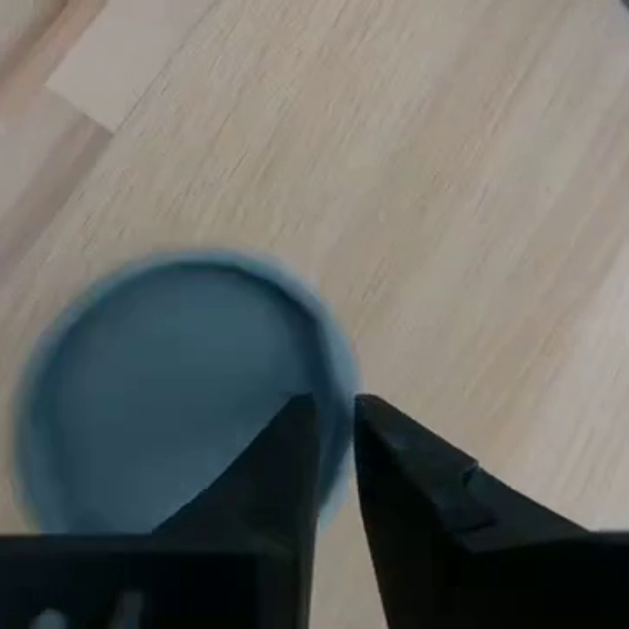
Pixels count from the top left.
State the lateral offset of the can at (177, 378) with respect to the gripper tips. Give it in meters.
0.035 meters to the left, more or less.
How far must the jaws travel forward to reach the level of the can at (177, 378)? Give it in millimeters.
The can at (177, 378) is 15 millimeters ahead.
